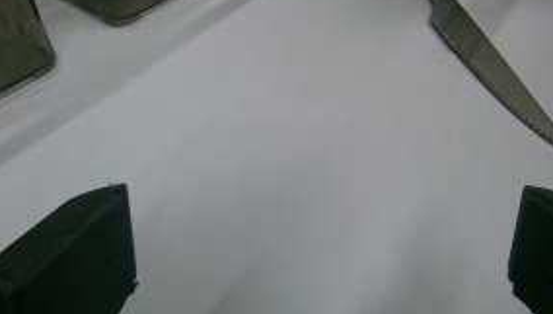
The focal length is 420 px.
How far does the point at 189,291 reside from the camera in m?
0.128

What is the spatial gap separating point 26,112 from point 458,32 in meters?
0.203

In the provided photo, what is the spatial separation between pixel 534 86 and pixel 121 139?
186mm

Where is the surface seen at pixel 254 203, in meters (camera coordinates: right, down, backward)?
(-0.008, 0.017, -0.149)

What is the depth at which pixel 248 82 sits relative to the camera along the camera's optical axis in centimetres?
18.9

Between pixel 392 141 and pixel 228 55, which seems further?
pixel 228 55

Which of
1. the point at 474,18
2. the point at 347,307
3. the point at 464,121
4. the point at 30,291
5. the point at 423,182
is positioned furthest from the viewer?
the point at 474,18

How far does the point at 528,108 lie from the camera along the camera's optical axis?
0.183 meters

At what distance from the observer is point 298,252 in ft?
0.451

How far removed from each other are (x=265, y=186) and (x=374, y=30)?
0.114 meters

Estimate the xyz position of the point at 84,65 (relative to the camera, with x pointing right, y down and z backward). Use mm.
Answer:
(-85, -40, -190)

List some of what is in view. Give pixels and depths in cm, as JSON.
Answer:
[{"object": "knife blade", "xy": [495, 67], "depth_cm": 20.0}]

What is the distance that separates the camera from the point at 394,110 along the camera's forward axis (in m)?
0.182

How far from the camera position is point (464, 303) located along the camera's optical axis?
5.07 inches

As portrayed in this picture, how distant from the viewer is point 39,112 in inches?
6.75

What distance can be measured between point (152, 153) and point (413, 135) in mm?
104

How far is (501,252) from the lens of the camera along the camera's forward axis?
0.462 ft

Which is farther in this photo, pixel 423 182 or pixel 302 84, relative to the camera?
pixel 302 84
